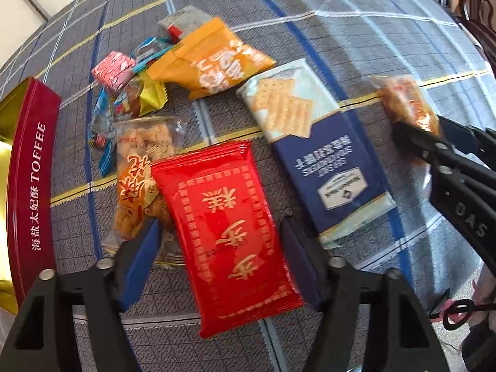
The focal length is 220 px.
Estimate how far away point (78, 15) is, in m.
0.265
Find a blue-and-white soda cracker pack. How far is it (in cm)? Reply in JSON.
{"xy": [314, 143], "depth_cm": 11.7}
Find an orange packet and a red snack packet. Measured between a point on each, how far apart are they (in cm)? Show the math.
Orange packet: at (212, 62), depth: about 12.1 cm
Red snack packet: at (223, 227), depth: about 10.5 cm
Difference across the image: about 9.4 cm
Depth difference = 12.1 - 10.5 = 1.6 cm
Total distance = sqrt(difference across the image^2 + depth difference^2) = sqrt(9.4^2 + 1.6^2) = 9.5 cm
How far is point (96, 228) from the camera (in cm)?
13.9
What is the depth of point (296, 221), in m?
0.099
